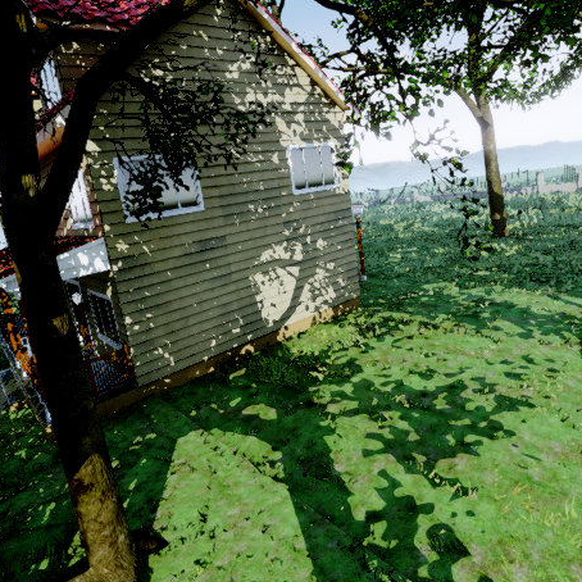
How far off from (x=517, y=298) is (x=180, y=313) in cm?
1026

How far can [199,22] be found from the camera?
30.6 feet

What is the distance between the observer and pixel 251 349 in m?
11.5

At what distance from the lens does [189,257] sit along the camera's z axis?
9.84 meters

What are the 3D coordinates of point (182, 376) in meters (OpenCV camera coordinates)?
(-2.71, 2.10, 10.09)

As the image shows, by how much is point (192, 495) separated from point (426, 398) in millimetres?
4680

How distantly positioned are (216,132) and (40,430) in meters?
7.95

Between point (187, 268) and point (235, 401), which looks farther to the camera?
point (187, 268)

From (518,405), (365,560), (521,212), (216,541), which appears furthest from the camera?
(521,212)

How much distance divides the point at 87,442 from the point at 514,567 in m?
4.83

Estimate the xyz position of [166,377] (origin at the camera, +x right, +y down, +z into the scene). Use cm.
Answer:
(-304, 207, 979)

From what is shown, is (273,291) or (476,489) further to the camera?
(273,291)

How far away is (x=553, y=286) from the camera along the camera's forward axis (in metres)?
13.9

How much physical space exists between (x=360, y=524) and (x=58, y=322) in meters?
4.47

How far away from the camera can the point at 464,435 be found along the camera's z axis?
277 inches

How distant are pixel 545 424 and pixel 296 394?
444 centimetres

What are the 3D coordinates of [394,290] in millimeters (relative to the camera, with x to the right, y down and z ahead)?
(3827, -58, 15770)

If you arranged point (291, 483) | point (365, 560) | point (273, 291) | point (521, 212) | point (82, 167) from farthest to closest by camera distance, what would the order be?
point (521, 212) → point (273, 291) → point (82, 167) → point (291, 483) → point (365, 560)

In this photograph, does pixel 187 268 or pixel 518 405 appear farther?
pixel 187 268

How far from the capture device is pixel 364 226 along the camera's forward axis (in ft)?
113

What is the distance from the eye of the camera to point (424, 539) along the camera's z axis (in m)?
5.21

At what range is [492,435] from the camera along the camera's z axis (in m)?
6.97

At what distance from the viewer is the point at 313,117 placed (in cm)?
1208
